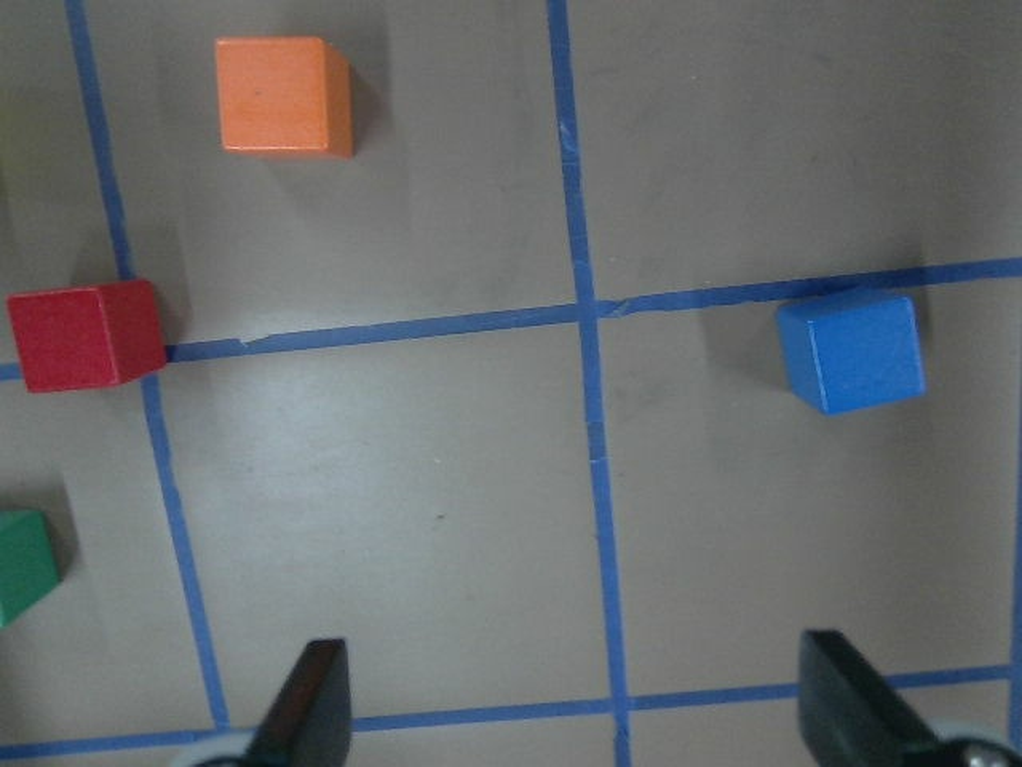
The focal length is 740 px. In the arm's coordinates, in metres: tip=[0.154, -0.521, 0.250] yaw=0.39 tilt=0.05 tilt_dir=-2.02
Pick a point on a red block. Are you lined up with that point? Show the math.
Red block: at (93, 336)
Where the gripper would land: (552, 422)
Error right in the image: about -0.221 m
Error up in the image: about 0.057 m
Image right, in the arm's axes = (cos(yaw), sin(yaw)) = (cos(0.39), sin(0.39)) = (0.925, 0.380)
Image up, in the arm's axes = (-sin(yaw), cos(yaw)) = (-0.380, 0.925)
Move = error right * image right + error up * image up = -0.221 * (0.925, 0.380) + 0.057 * (-0.380, 0.925) = (-0.226, -0.031) m
Target = tip + move = (0.154, -0.521) + (-0.226, -0.031) = (-0.072, -0.552) m
Length of the move = sqrt((-0.226)^2 + (-0.031)^2) = 0.228 m
Lined up (within 0.02 m)? 0.228 >= 0.02, so no
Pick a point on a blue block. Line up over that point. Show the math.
Blue block: at (853, 355)
Where the gripper would land: (552, 422)
Error right in the image: about 0.143 m
Error up in the image: about 0.040 m
Image right, in the arm's axes = (cos(yaw), sin(yaw)) = (cos(0.39), sin(0.39)) = (0.925, 0.380)
Image up, in the arm's axes = (-sin(yaw), cos(yaw)) = (-0.380, 0.925)
Move = error right * image right + error up * image up = 0.143 * (0.925, 0.380) + 0.040 * (-0.380, 0.925) = (0.117, 0.091) m
Target = tip + move = (0.154, -0.521) + (0.117, 0.091) = (0.271, -0.430) m
Length of the move = sqrt(0.117^2 + 0.091^2) = 0.148 m
Lined up already (within 0.02 m)? 0.148 >= 0.02, so no
